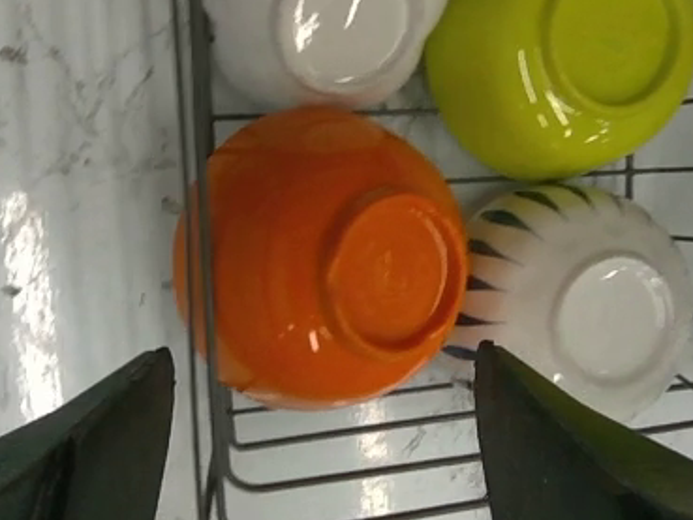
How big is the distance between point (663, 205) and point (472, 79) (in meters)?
0.15

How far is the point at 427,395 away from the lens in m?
0.35

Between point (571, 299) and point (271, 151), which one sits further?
point (571, 299)

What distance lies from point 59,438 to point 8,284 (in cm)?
22.5

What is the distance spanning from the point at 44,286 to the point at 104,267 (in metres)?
0.03

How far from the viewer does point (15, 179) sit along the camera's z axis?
0.958 feet

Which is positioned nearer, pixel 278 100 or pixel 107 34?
pixel 278 100

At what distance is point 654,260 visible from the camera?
289 millimetres

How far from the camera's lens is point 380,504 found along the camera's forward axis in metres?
0.35

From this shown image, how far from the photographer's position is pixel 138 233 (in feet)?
1.01

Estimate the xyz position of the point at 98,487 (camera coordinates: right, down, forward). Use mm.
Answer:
(-34, 31, 100)

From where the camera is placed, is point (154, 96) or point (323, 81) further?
point (154, 96)

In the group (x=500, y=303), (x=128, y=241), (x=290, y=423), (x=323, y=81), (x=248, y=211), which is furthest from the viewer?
(x=290, y=423)

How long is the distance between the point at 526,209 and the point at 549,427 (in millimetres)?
206

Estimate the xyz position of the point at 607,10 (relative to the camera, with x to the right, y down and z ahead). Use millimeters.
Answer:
(96, -92, 273)

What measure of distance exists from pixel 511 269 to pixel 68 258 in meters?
0.18

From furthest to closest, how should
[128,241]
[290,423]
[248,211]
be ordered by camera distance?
[290,423] → [128,241] → [248,211]

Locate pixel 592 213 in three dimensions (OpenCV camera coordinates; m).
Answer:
(0.097, -0.018, 0.292)

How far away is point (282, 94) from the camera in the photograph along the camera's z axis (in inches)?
10.55

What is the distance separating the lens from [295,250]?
0.23 m

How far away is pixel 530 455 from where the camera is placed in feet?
0.35

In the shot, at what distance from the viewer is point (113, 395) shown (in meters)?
0.11

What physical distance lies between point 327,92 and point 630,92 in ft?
0.38
